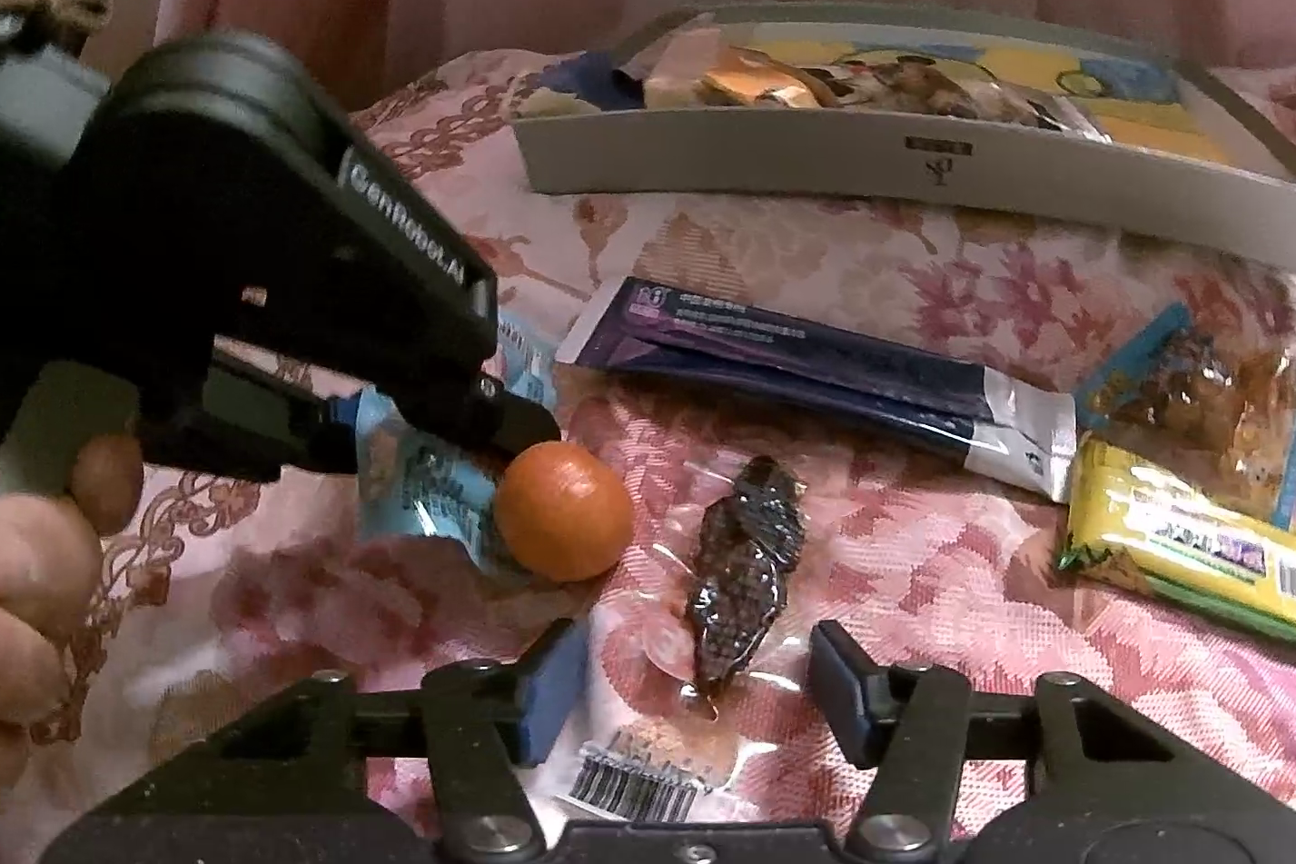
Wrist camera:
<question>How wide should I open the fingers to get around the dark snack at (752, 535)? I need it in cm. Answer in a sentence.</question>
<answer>The real-world width of the dark snack at (752, 535) is close to 2.4 cm.</answer>
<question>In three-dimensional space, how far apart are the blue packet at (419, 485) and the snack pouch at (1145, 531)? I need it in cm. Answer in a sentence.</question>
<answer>The distance from the blue packet at (419, 485) to the snack pouch at (1145, 531) is 19.9 cm.</answer>
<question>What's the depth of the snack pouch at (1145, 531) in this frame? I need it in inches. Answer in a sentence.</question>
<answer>The camera is separated from the snack pouch at (1145, 531) by 6.6 in.</answer>
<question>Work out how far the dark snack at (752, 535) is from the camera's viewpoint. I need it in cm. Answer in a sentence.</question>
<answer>In this image, the depth of the dark snack at (752, 535) is roughly 17.1 cm.</answer>
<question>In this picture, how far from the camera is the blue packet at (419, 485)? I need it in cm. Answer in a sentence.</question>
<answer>The blue packet at (419, 485) has a depth from the camera of 15.4 cm.</answer>
